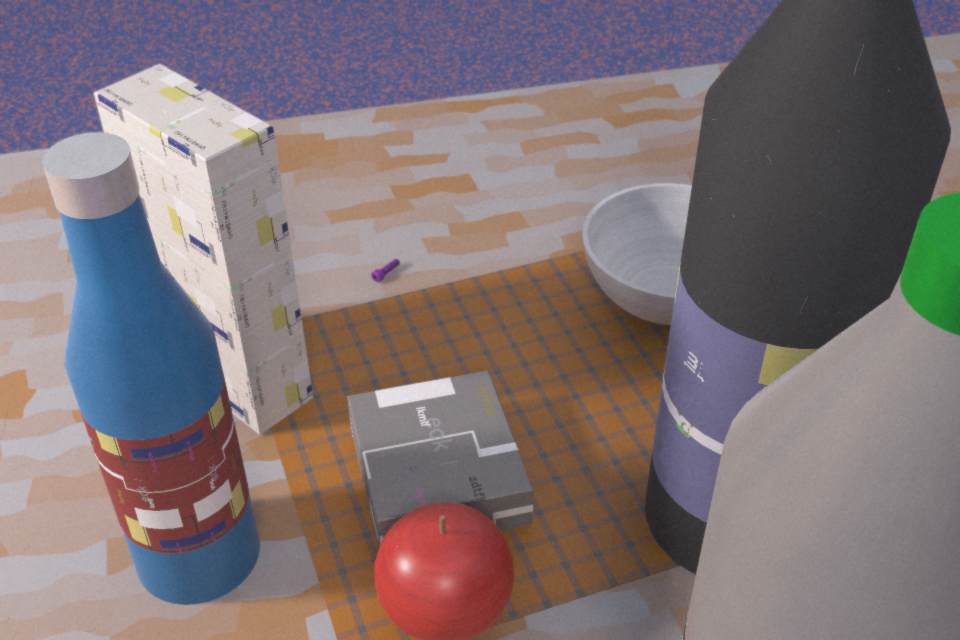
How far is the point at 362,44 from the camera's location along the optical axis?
2569 mm

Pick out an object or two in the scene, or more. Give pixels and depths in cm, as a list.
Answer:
- box (219,230): 51.0 cm
- bottle (149,385): 43.1 cm

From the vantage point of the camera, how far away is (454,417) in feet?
1.881

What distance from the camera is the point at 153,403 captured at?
0.436 meters

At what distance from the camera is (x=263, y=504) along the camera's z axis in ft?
1.864

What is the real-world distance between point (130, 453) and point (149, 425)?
19 millimetres

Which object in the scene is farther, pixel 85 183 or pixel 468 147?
pixel 468 147

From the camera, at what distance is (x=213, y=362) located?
1.491 ft

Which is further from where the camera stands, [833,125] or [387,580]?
[387,580]

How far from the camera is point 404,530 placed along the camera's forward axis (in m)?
0.488

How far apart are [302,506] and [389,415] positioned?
64 millimetres

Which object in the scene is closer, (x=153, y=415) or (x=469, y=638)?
(x=153, y=415)

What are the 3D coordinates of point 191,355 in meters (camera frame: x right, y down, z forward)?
(-0.114, 0.014, 0.440)

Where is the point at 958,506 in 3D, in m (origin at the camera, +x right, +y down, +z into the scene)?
(0.102, 0.040, 0.236)

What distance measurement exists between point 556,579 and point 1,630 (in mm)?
259

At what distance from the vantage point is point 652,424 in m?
0.608

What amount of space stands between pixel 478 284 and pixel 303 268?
0.114 metres

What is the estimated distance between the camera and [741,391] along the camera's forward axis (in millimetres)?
449
